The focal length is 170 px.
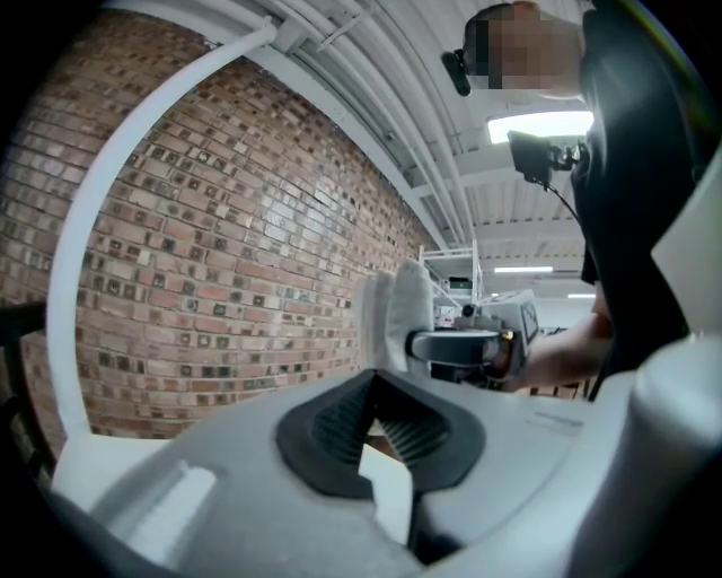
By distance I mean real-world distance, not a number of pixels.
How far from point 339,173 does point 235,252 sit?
81.8 cm

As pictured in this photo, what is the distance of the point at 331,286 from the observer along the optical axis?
3.164ft

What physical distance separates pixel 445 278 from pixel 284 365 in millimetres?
2265

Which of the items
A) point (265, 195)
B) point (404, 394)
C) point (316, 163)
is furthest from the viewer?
point (316, 163)

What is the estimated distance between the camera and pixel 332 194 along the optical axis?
0.961m

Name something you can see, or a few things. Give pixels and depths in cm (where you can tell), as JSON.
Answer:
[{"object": "cloth", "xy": [395, 316], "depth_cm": 14.5}, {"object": "brick wall", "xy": [203, 248]}]

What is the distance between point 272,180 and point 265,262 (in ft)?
1.308

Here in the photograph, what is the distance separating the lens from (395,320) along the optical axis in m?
0.144

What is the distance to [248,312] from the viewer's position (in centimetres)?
62.1

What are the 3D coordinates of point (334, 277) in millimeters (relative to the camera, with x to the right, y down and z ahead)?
(-163, -47, 981)

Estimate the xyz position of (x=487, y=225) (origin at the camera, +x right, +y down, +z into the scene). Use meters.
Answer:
(2.109, -1.008, 2.392)

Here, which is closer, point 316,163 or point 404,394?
point 404,394

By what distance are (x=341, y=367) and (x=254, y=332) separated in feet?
1.927

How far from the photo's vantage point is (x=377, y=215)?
1323mm

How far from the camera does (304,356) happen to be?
0.814 metres

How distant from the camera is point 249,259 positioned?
2.055 feet

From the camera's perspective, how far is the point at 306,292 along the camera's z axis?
840 millimetres

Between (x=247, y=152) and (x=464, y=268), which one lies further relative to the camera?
(x=464, y=268)
